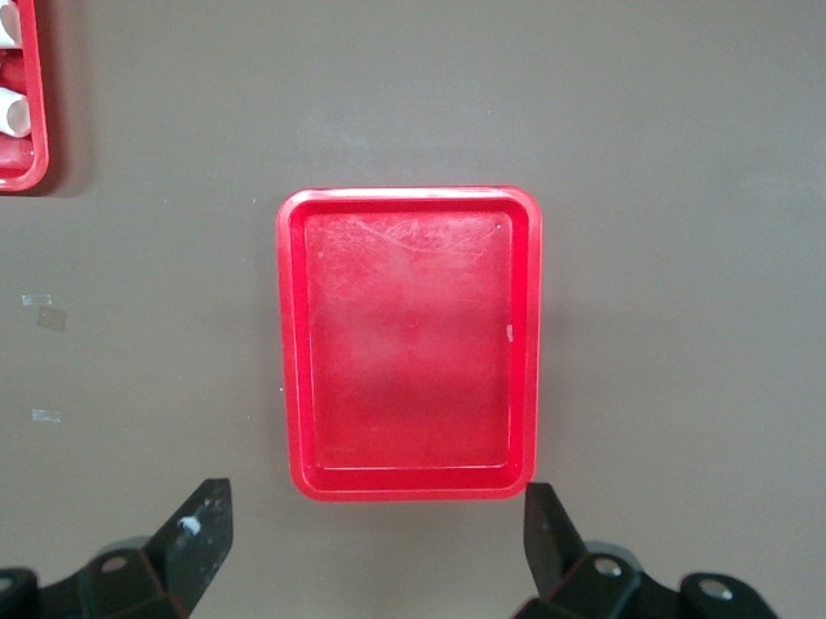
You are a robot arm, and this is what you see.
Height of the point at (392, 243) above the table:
0.0 centimeters
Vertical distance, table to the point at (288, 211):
3.0 centimeters
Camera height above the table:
53.6 centimeters
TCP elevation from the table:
38.4 centimeters
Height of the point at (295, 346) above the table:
2.4 centimeters
